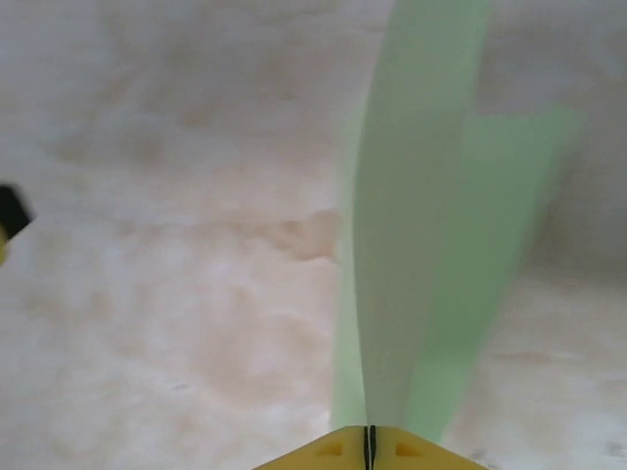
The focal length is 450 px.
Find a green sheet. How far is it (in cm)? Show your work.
Position in the image: (445, 186)
Opposite edges: (345, 189), (522, 253)
Size in pixels = √((522 − 345)² + (253 − 189)²) = 188 px
Actual size ≈ 8.9 cm
Distance from the camera = focal length × actual size ÷ size in pixels = 450 × 8.9 ÷ 188 = 21.3 cm
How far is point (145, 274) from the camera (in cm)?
28.4
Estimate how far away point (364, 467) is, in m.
0.07
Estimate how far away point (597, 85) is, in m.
0.17
